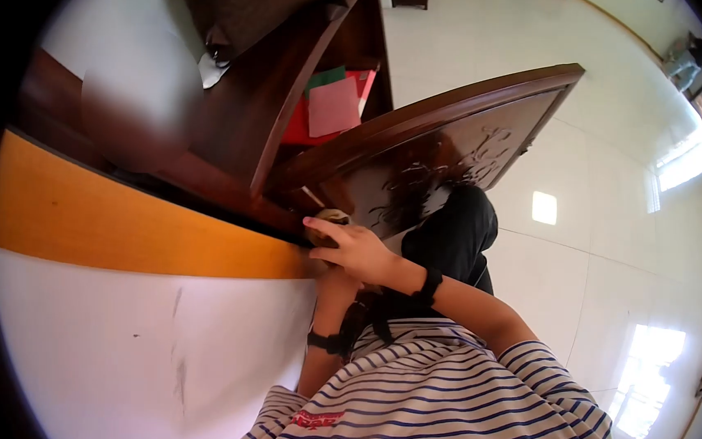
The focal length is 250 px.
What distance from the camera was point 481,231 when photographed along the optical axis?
49.0 centimetres

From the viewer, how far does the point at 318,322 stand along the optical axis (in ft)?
1.377

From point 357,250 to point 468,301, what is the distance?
179 mm

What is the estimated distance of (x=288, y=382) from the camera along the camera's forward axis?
1.607 ft

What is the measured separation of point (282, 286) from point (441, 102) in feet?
1.282

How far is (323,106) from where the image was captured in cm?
73.0

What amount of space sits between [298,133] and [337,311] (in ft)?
1.929

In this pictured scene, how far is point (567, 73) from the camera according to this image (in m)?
0.282

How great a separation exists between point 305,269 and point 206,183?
0.310 m

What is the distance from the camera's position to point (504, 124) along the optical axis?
416mm

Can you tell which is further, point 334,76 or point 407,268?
point 334,76

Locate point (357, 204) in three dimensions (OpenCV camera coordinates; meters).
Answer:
(0.014, -0.035, 0.593)

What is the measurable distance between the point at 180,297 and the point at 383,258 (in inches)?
11.22

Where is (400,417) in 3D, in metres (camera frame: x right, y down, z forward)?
(0.042, 0.182, 0.177)

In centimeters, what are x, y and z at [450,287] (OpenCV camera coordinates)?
(14.6, 9.9, 34.2)

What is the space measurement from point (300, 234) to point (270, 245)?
81 mm

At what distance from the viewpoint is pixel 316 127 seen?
2.360 ft

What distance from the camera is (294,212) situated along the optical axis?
0.407m

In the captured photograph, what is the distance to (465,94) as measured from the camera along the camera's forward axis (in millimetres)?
305
